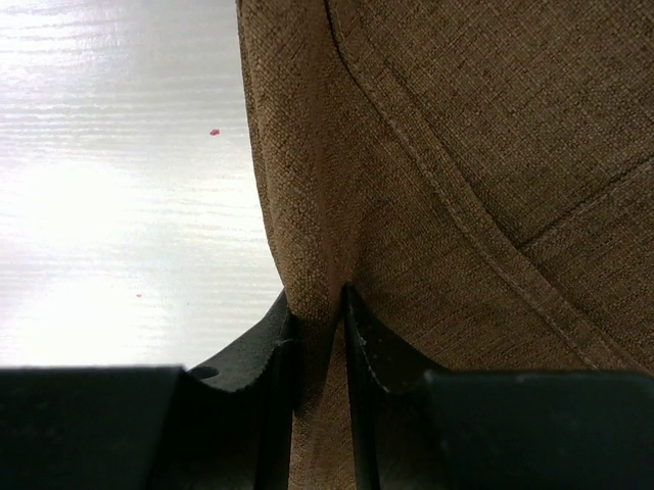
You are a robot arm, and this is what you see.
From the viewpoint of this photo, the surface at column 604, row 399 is 33mm away.
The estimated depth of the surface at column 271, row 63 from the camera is 102mm.
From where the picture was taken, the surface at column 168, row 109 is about 144mm away.
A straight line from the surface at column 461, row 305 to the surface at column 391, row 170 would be 51mm long.
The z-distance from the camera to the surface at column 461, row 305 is 134mm.
